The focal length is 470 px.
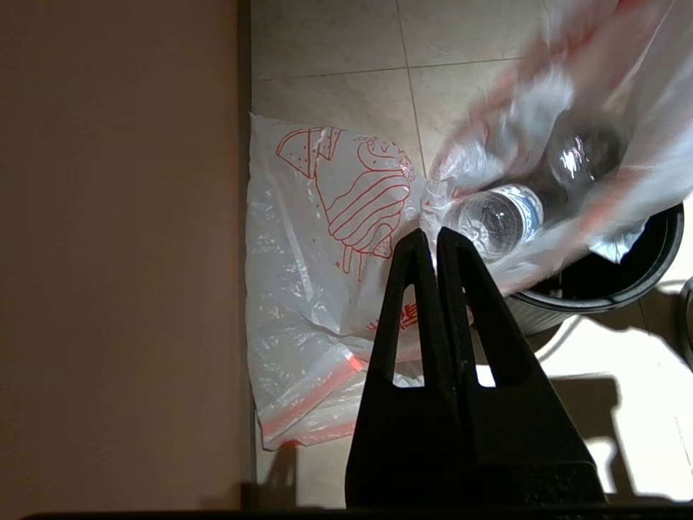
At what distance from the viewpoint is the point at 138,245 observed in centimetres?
35.7

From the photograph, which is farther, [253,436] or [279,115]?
[279,115]

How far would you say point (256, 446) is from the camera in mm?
646

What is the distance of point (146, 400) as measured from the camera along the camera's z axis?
1.107 ft

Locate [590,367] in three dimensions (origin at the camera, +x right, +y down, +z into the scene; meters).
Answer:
(0.375, 0.166, 0.684)

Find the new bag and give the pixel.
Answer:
[304, 289]

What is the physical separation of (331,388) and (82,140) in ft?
1.431

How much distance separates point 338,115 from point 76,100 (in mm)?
633

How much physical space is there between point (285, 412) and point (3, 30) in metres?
0.478

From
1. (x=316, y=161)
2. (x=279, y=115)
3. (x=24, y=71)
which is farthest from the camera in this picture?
(x=279, y=115)

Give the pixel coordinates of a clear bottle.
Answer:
[499, 217]

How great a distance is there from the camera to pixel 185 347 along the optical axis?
42.2 cm

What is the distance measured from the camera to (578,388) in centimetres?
67.6

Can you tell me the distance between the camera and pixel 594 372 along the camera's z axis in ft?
2.235

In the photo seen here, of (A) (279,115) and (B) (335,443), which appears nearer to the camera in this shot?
(B) (335,443)

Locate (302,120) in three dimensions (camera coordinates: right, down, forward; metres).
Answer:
(-0.080, -0.257, 0.884)

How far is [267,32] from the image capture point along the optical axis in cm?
97.1

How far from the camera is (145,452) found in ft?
1.074

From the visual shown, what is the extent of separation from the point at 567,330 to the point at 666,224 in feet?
0.964

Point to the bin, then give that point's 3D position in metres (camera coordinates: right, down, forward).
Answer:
[650,267], at (0.303, 0.007, 0.440)

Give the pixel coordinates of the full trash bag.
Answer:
[621,144]
